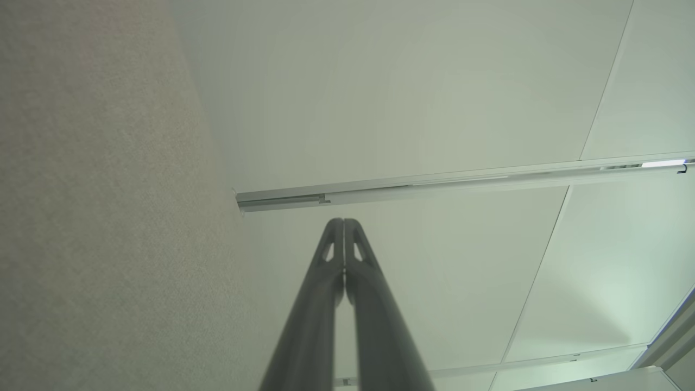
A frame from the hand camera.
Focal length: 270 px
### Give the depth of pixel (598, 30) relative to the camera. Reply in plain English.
It's 54.4 centimetres away.

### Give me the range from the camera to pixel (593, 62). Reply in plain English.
The depth is 57.8 centimetres.

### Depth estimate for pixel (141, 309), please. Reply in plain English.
I'd say 18.9 centimetres.

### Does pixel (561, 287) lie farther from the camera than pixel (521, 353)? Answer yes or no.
no

